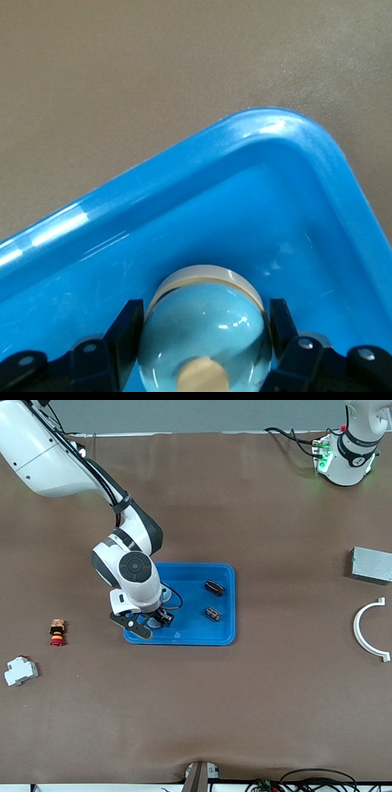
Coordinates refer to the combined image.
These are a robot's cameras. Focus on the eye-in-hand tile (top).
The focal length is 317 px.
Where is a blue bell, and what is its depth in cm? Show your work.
Location: (204, 328)
Edge pixels: (143, 328), (269, 328)
Span in pixels = 269 − 143 = 126 px
Actual span ≈ 5.3 cm
Depth = focal length × actual span / span in pixels = 317 × 5.3 / 126 = 13.3 cm
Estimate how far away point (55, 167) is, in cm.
16.4
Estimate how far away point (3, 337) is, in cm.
16.8
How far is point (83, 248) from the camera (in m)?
0.152
